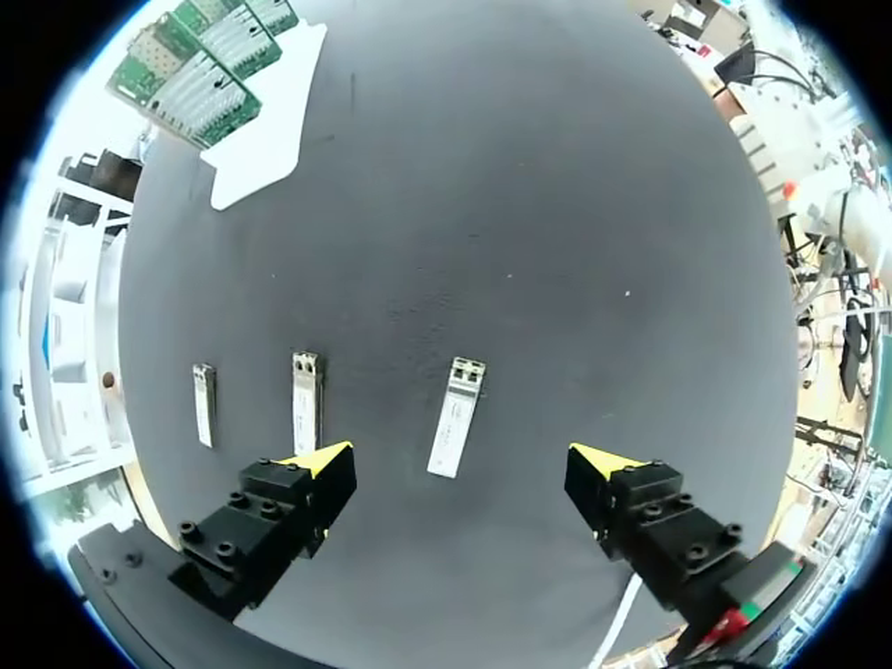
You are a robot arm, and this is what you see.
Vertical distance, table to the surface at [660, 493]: 2.9 in
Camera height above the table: 5.3 in
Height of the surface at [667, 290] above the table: 0.0 in
